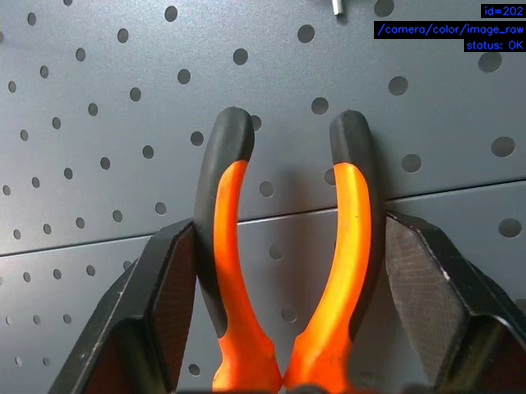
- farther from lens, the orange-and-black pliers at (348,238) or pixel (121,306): The orange-and-black pliers at (348,238).
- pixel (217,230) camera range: 87 millimetres.
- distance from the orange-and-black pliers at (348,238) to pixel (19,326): 206 millimetres.
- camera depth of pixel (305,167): 122 millimetres.
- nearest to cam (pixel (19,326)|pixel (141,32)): Pixel (141,32).
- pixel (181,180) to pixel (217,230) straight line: 58 millimetres.
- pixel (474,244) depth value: 106 millimetres.
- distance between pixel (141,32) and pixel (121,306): 124 millimetres.
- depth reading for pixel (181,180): 139 millimetres.
